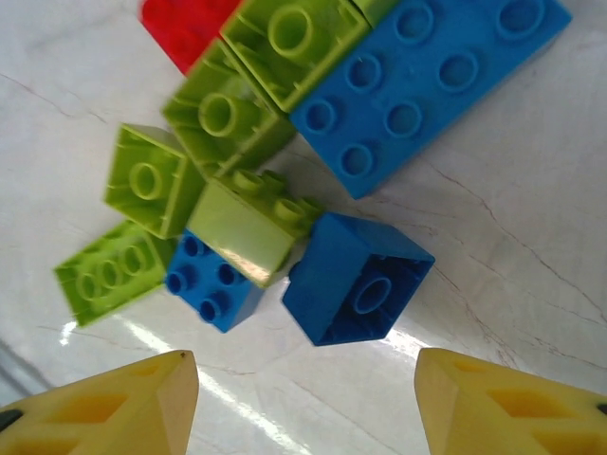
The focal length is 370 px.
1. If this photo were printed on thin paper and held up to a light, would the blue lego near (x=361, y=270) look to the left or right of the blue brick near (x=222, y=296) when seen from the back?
Left
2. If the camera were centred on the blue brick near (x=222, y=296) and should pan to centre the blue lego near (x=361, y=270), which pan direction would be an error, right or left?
Left
